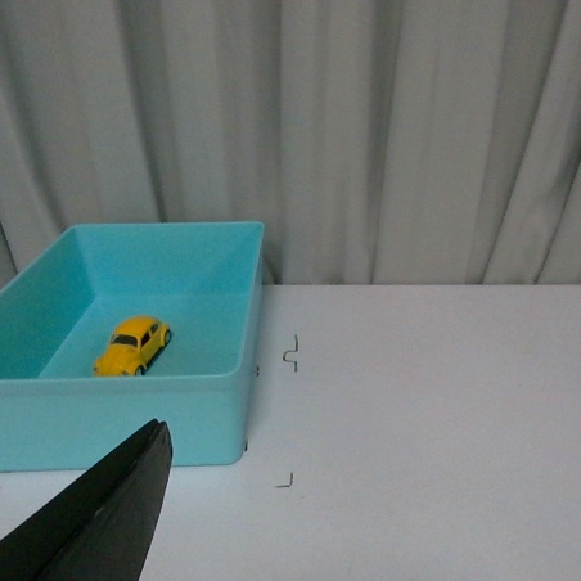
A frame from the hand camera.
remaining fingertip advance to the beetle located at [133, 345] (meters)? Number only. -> 0.336
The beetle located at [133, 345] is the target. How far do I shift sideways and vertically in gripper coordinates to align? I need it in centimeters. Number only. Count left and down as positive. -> 19.1, 20.1
